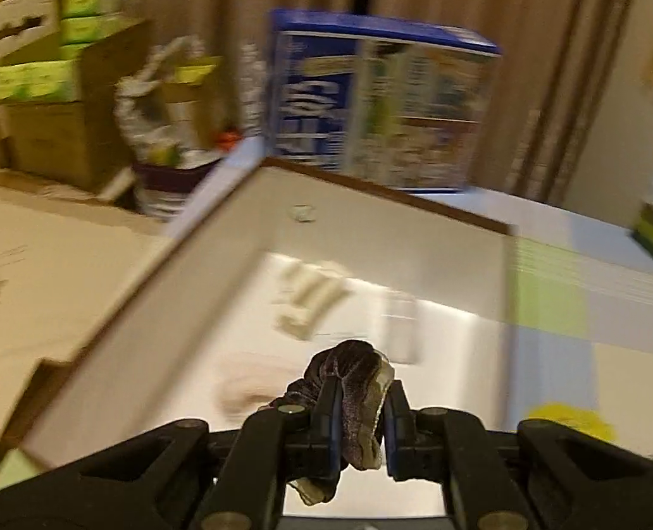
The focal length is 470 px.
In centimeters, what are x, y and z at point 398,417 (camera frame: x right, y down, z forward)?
(1.6, 3.5, 10.3)

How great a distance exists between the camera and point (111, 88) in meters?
1.065

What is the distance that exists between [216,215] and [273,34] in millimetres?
236

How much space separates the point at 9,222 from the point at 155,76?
50.4 centimetres

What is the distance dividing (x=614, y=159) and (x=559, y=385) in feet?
3.174

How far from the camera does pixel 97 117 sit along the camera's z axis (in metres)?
1.038

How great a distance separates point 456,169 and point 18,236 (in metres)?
0.931

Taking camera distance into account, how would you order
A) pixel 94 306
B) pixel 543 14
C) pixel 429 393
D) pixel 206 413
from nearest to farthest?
pixel 206 413
pixel 429 393
pixel 94 306
pixel 543 14

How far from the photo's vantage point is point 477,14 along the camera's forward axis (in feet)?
4.083

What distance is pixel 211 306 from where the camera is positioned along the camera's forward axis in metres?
0.431

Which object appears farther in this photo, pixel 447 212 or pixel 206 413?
pixel 447 212

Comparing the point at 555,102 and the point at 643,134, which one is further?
the point at 555,102

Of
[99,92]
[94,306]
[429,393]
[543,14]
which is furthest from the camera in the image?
[543,14]

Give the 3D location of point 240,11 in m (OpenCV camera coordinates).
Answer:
(-0.316, -0.882, 1.462)

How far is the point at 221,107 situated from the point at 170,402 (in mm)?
977

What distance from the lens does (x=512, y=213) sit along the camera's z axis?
650 mm

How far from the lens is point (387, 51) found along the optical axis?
49.8cm

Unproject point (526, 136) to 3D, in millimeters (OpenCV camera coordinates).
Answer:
(637, -421, 1391)

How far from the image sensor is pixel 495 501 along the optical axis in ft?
0.201

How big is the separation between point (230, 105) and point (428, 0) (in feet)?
2.672

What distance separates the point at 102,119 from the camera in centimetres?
106.4

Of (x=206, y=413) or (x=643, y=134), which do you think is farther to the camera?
(x=643, y=134)

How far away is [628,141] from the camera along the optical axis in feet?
3.307
